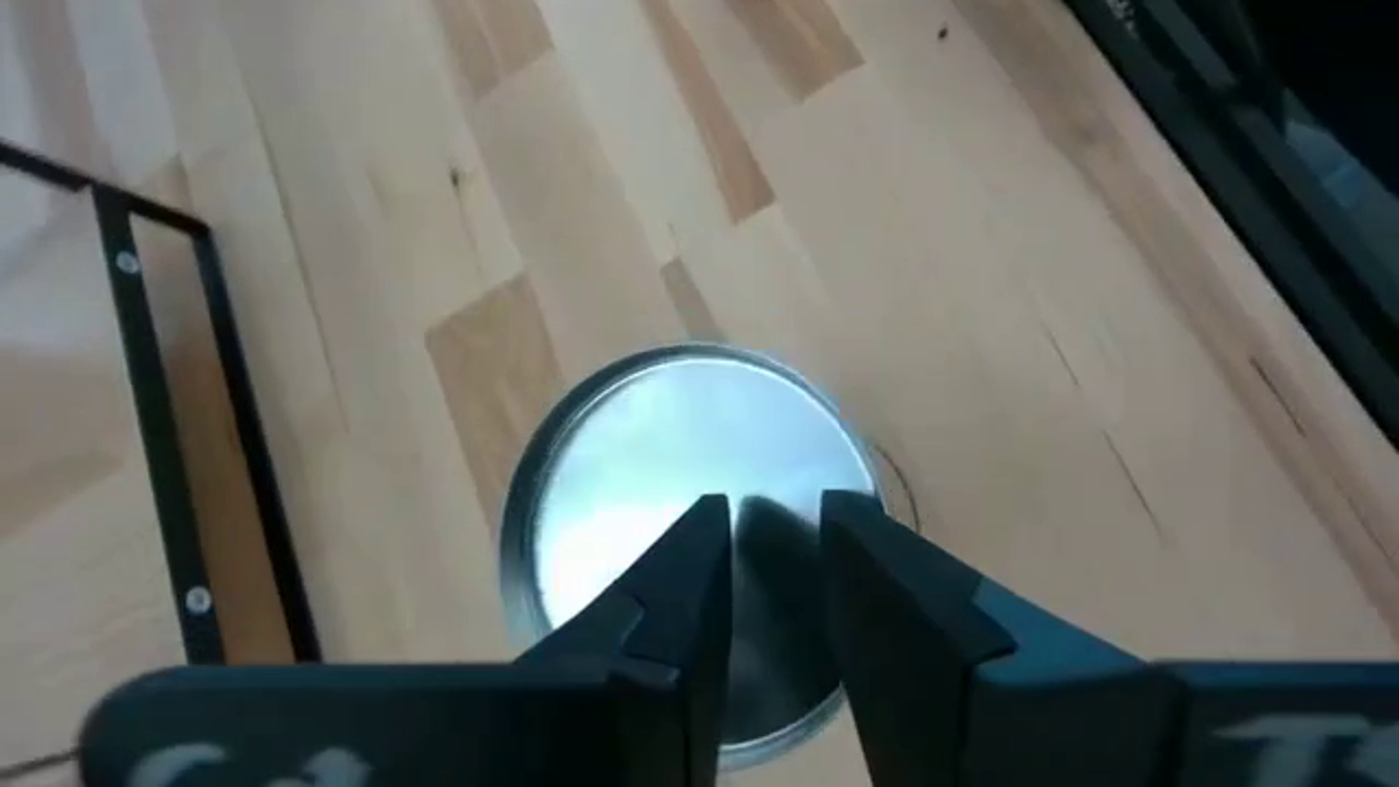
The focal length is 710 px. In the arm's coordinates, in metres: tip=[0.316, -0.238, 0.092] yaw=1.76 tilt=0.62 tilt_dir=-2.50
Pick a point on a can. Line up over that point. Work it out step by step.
Can: at (645, 471)
Where the gripper would land: (771, 524)
Gap right in the image ≈ -0.021 m
Gap up in the image ≈ 0.008 m
Image right, in the arm's axes = (cos(yaw), sin(yaw)) = (cos(1.76), sin(1.76)) = (-0.188, 0.982)
Image up, in the arm's axes = (-sin(yaw), cos(yaw)) = (-0.982, -0.188)
Move = gap right × image right + gap up × image up = -0.021 × (-0.188, 0.982) + 0.008 × (-0.982, -0.188) = (-0.004, -0.022) m
New position = tip + move = (0.316, -0.238) + (-0.004, -0.022) = (0.312, -0.260) m
Length of the move = √((-0.004)² + (-0.022)²) = 0.022 m
Lined up before moving (within 0.02 m)? 0.022 ≥ 0.02, so no
